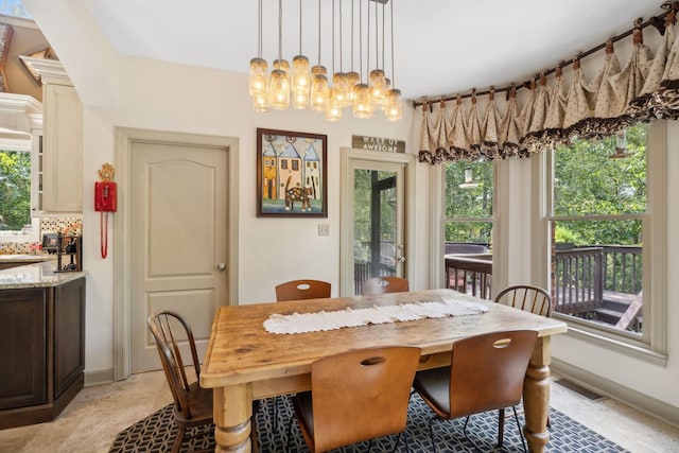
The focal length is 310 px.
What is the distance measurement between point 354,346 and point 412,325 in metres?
0.44

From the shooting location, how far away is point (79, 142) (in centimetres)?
257

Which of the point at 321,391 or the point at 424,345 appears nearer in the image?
the point at 321,391

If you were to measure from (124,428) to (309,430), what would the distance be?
1522mm

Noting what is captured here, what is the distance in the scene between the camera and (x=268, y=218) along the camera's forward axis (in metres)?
3.02

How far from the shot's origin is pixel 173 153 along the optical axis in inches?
112

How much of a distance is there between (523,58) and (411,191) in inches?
62.1

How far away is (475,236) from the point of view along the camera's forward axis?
11.6 ft

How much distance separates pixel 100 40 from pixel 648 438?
455cm

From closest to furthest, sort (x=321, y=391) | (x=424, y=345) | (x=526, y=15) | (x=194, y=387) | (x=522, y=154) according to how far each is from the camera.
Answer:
1. (x=321, y=391)
2. (x=424, y=345)
3. (x=194, y=387)
4. (x=526, y=15)
5. (x=522, y=154)

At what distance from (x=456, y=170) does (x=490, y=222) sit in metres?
0.71

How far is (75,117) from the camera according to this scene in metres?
2.57

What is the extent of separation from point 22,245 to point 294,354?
4.37 m

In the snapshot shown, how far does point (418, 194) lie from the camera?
365 cm

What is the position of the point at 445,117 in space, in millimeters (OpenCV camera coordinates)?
(1146, -1187, 3389)

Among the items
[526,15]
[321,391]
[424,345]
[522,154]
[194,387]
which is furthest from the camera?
[522,154]

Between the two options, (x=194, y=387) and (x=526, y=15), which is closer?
(x=194, y=387)

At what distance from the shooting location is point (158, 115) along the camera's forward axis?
271 centimetres

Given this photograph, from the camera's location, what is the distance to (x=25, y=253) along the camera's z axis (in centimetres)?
374

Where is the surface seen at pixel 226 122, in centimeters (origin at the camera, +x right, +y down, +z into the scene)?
(-105, -97, 290)

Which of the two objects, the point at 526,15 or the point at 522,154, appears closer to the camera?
the point at 526,15

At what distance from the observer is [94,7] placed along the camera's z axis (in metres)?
2.07

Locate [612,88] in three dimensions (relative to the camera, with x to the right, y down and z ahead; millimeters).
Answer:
(1954, -987, 2232)
